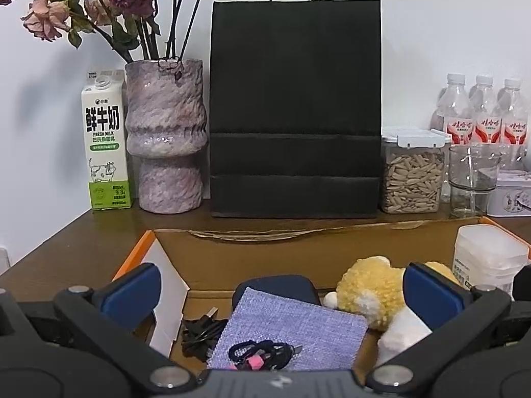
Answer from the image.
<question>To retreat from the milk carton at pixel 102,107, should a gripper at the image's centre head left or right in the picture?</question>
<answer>Right.</answer>
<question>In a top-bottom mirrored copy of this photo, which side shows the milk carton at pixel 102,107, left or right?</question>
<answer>Left.</answer>
